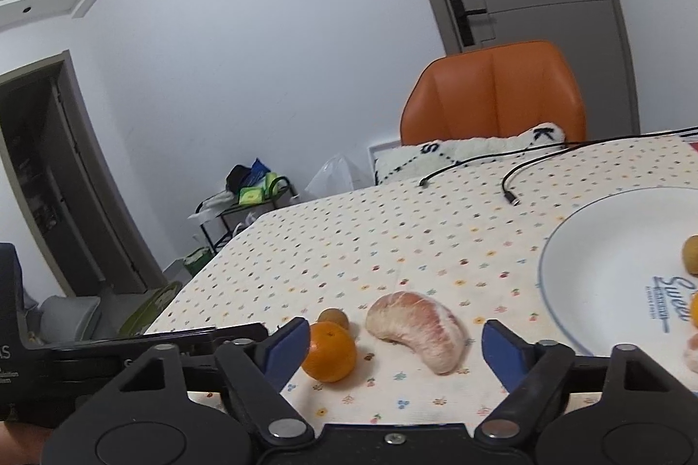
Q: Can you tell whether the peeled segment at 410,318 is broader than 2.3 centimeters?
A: yes
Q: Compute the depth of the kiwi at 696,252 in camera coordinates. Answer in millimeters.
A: 189
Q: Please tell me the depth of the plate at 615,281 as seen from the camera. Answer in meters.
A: 0.227
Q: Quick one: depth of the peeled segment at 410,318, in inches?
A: 9.9
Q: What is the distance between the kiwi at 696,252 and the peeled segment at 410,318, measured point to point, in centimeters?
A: 21.4
